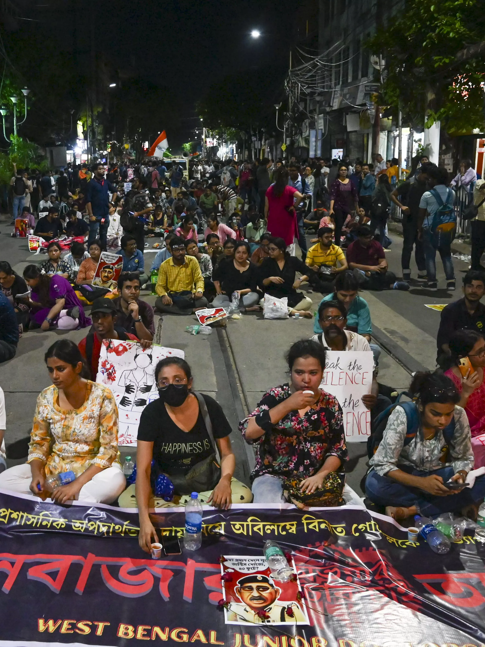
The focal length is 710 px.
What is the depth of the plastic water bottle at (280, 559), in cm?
408.2
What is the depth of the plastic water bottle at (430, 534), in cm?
432.8
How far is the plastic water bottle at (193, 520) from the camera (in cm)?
427.7
